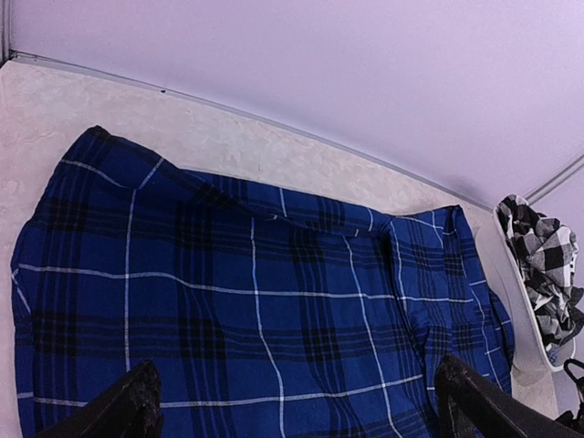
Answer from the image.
From the camera's point of view, which is nearer: the spot at (351, 281) or the white tray? Answer 'skip' if you can't see it. spot at (351, 281)
